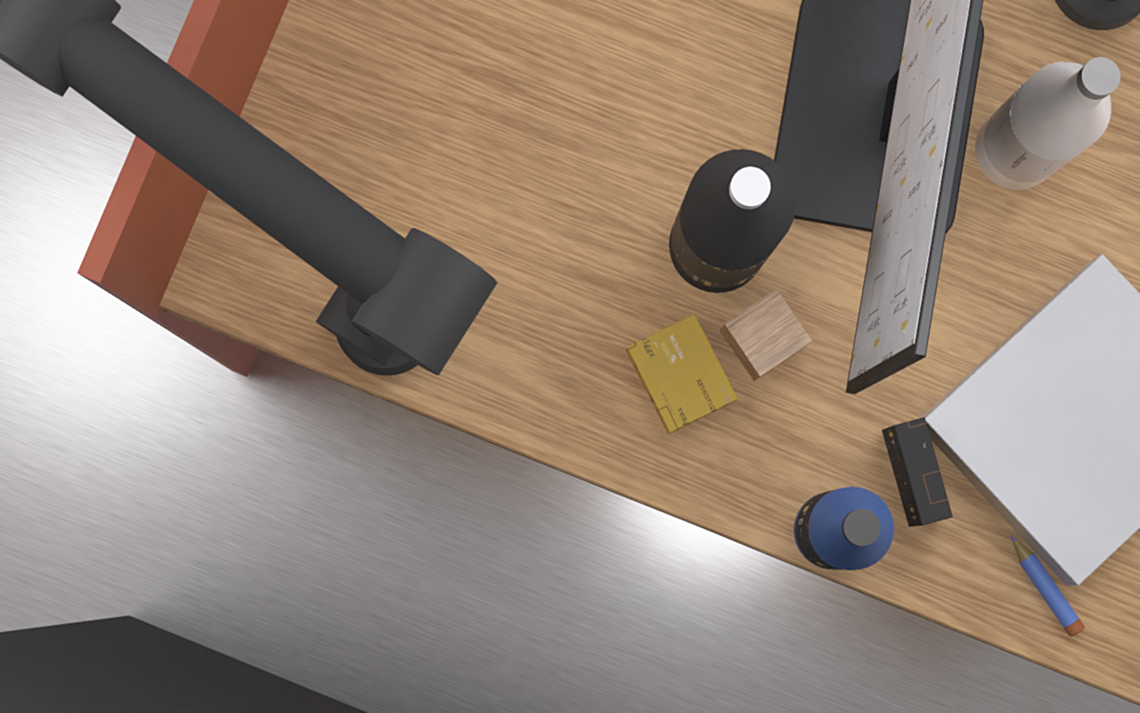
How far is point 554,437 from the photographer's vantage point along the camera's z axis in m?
1.973

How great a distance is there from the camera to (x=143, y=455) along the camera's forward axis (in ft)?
8.547

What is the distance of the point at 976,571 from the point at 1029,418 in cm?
14.8

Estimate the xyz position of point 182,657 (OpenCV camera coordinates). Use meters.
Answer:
(-0.417, 0.323, 2.364)

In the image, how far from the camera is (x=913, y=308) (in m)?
1.540

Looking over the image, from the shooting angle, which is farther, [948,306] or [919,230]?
[948,306]

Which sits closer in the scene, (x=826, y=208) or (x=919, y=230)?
(x=919, y=230)

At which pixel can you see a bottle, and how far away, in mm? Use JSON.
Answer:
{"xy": [731, 220], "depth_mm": 1719}

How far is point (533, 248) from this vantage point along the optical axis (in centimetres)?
198.9

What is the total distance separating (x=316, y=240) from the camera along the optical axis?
1.473 m

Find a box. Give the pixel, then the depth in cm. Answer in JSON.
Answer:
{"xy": [916, 472], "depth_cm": 190.5}

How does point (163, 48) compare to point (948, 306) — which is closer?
point (948, 306)

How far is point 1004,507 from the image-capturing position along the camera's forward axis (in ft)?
6.340

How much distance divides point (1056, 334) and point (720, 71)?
0.384 m

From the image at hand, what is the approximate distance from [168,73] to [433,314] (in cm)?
25.3

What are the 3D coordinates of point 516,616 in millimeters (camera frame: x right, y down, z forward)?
(-64, 306, 2594)

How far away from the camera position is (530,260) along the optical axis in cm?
198.8

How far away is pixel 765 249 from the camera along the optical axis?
5.752ft

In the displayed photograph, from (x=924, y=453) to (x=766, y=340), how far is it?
169 millimetres
